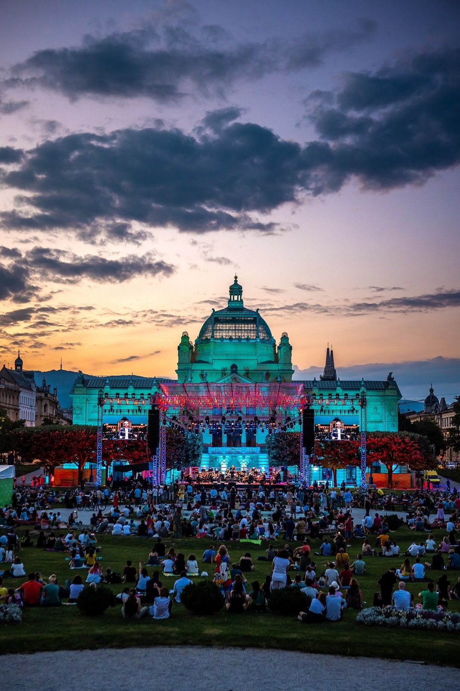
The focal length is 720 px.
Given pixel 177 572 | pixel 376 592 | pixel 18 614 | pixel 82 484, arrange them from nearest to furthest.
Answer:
pixel 18 614 < pixel 376 592 < pixel 177 572 < pixel 82 484

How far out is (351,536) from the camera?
3472 centimetres

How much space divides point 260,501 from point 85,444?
29.3 m

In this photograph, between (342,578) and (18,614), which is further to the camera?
(342,578)

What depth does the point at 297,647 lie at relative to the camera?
16.0m

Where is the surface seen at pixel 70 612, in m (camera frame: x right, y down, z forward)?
(-4.17, 6.96, 18.89)

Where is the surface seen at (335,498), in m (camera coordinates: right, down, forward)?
(7.65, 11.03, 52.38)

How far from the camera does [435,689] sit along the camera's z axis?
1351 centimetres

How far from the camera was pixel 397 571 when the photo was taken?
907 inches

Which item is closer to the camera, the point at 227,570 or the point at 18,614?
the point at 18,614

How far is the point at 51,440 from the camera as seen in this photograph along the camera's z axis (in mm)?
74062

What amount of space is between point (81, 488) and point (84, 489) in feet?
4.09

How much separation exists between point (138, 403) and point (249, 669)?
5184 cm

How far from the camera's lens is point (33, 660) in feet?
49.4

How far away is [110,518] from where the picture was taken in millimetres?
40406

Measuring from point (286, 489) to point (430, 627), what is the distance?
4351 cm

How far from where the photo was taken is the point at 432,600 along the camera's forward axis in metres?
18.2

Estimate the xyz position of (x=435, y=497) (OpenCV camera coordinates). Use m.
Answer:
(14.98, 11.10, 52.88)

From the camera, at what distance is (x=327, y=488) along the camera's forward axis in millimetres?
62875

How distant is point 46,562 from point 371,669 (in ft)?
54.8

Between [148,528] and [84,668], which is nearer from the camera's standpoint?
[84,668]

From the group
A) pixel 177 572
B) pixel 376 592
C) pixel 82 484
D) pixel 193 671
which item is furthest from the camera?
pixel 82 484

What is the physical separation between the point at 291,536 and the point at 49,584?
653 inches
